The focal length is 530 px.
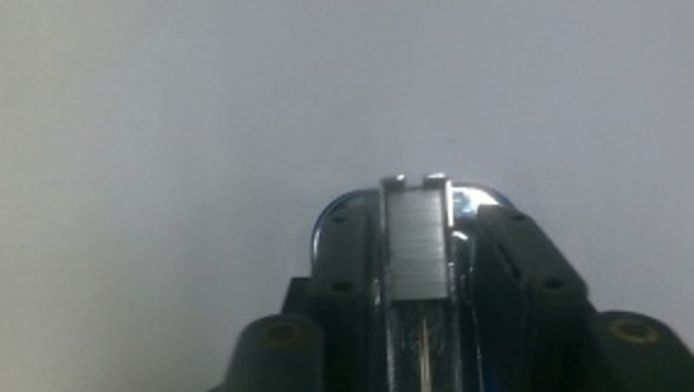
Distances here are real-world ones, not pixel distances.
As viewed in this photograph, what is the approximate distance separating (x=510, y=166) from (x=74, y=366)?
0.14 metres

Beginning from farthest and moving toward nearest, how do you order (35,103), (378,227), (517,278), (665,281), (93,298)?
(35,103)
(93,298)
(665,281)
(378,227)
(517,278)

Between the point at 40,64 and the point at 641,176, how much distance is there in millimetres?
189

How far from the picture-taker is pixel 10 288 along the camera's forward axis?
0.16 m

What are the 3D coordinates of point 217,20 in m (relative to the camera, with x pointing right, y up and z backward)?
(-0.041, 0.056, -0.175)

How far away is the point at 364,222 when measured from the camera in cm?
9.5

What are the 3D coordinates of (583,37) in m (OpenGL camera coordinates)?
(0.069, 0.046, -0.153)

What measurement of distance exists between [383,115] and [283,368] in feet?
0.35

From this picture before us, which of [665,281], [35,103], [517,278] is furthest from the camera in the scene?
[35,103]

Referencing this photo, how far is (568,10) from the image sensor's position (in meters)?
0.16

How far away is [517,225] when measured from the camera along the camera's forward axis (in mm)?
90

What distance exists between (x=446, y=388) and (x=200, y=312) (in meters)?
0.08

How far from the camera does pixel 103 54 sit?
178 mm

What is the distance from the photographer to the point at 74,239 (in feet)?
0.53

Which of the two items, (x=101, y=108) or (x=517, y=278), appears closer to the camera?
(x=517, y=278)

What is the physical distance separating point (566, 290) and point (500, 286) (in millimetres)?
12

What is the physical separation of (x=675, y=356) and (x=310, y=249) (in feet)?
0.33

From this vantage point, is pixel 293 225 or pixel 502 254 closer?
pixel 502 254

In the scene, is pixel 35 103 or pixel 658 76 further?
pixel 35 103

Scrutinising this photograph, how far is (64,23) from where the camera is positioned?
0.18m

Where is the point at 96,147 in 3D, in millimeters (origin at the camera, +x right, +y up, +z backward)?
(-78, 15, -169)

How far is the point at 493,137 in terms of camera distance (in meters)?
0.15

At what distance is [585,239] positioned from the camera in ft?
0.45
